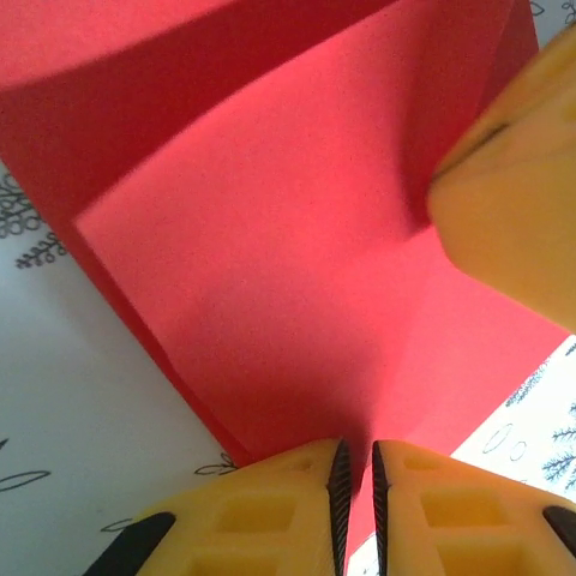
What's the sideways correction so the jaws line up with the red sheet @ column 286, row 276? Answer in a sentence.
The side offset from the fingertips to the red sheet @ column 286, row 276 works out to 1.2 cm left.
Estimate how far from the lens the red sheet @ column 286, row 276 is. Answer in a sentence.
The red sheet @ column 286, row 276 is at a depth of 7.8 cm.
